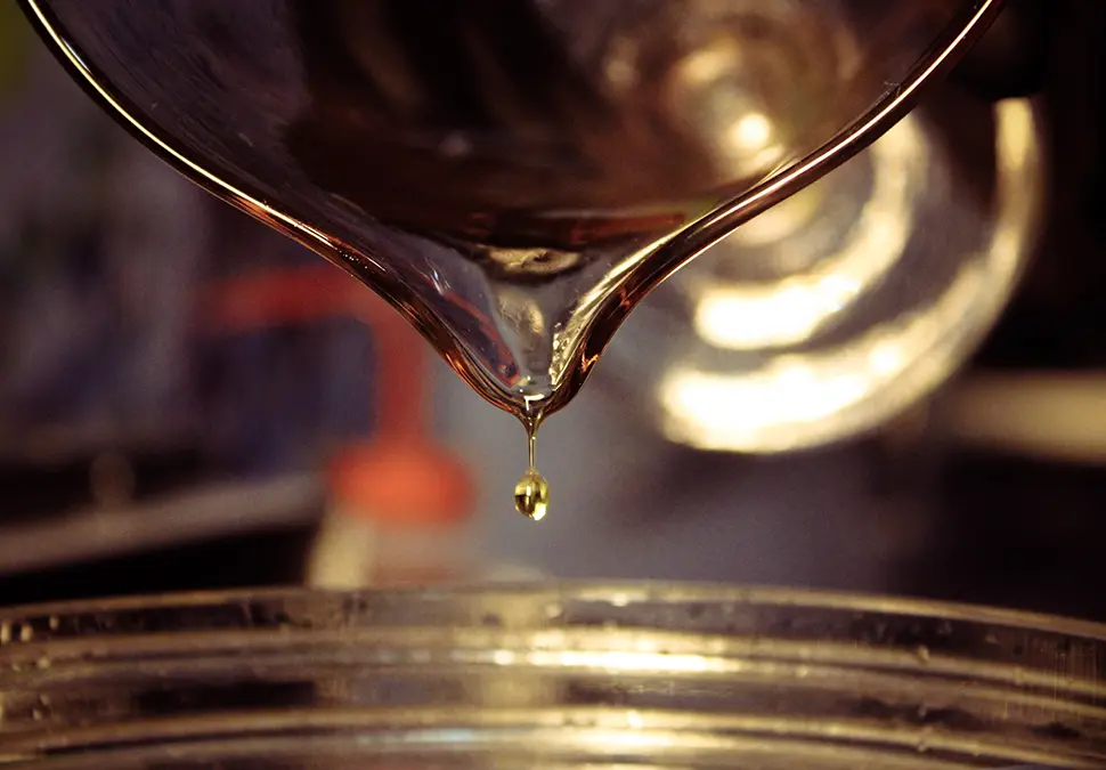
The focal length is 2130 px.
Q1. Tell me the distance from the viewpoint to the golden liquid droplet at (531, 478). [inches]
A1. Roughly 10.7 in.

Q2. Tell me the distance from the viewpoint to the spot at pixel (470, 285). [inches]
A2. Roughly 10.0 in.

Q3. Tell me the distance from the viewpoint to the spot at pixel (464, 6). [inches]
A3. Roughly 10.3 in.

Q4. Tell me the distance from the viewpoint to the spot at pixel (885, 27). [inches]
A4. Roughly 9.9 in.

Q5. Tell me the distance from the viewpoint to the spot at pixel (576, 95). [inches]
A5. Roughly 10.4 in.

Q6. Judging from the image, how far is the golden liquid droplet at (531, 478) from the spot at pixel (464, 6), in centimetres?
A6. Roughly 6.0 cm.

